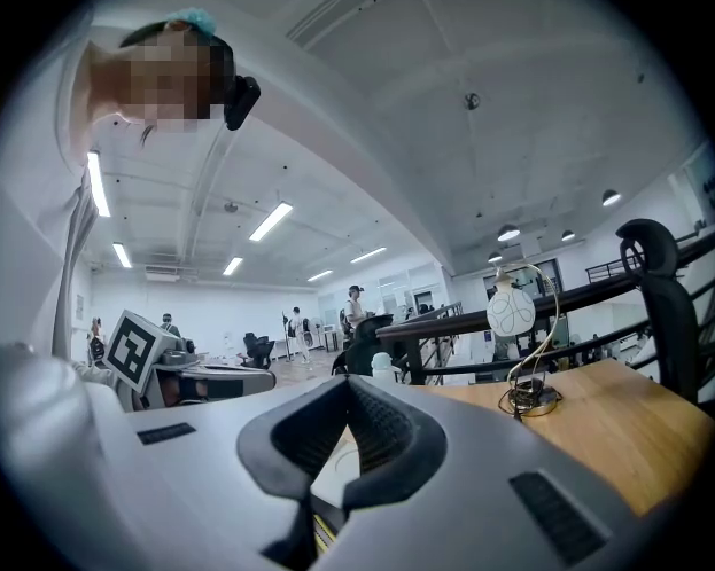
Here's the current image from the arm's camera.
[INFO] the surface at 491,388 z-depth: 0.47 meters
[INFO] estimated depth of the surface at 289,411: 0.06 meters
[INFO] additional distance the surface at 238,291 beyond the surface at 210,334: 1.01 meters
[INFO] farther of the surface at 331,229 and the surface at 445,159: the surface at 331,229
[INFO] the surface at 434,162 distance from lens: 2.53 meters
